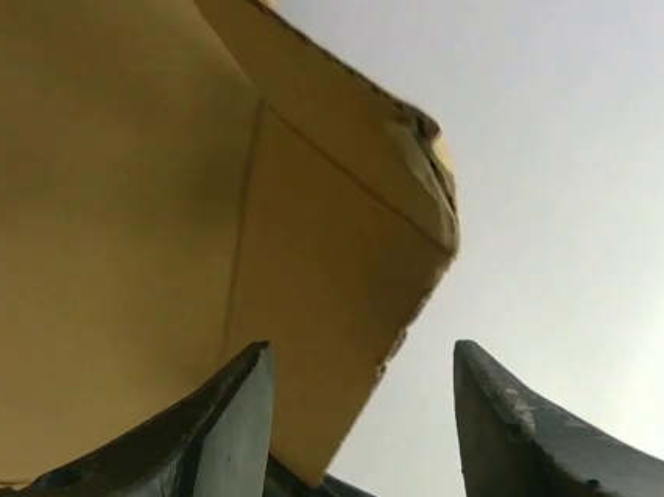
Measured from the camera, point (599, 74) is 24 in away.
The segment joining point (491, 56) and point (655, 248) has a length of 11 in.
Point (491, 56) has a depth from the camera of 24 in.
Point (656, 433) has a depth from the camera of 29 in.
